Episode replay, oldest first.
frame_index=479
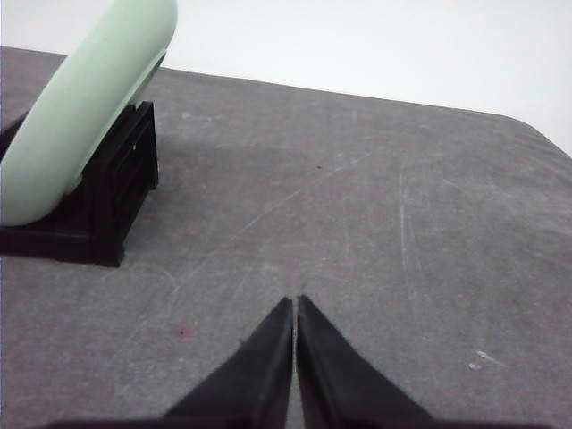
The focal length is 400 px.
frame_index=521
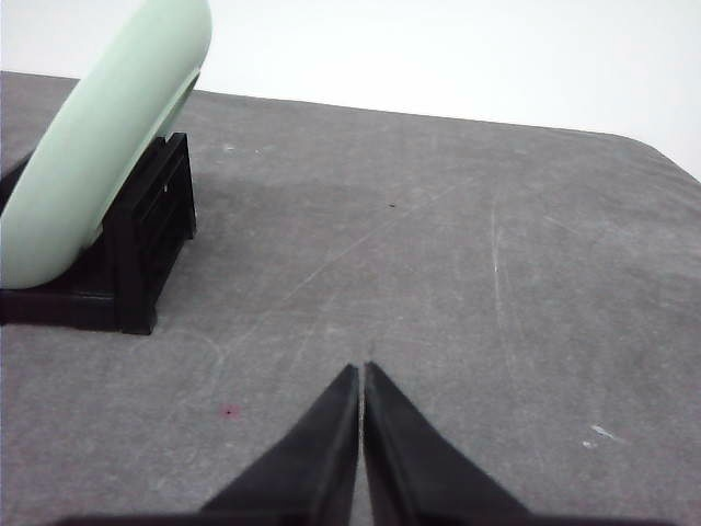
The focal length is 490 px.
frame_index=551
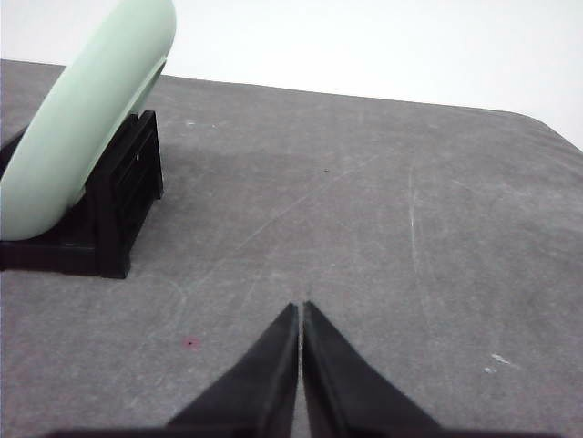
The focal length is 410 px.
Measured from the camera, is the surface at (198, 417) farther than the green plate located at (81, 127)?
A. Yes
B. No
B
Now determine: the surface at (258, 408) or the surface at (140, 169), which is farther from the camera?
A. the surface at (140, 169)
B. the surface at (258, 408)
A
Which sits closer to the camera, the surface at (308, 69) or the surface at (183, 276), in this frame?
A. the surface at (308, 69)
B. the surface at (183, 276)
B
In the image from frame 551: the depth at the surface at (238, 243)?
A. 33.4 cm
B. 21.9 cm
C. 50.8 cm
A
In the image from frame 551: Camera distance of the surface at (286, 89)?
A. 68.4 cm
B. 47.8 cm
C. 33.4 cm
A
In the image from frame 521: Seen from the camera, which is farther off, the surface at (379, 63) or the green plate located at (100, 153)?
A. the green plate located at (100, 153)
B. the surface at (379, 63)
B
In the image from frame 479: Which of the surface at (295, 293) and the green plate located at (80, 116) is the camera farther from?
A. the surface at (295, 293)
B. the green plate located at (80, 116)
A
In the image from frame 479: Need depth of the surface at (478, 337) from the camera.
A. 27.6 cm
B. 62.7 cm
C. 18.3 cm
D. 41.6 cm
A
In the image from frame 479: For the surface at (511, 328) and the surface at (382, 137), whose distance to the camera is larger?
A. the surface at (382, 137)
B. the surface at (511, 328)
A
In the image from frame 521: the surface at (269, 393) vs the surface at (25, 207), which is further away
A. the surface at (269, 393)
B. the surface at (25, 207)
A
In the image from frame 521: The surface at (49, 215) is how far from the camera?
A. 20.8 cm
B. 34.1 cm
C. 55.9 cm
A
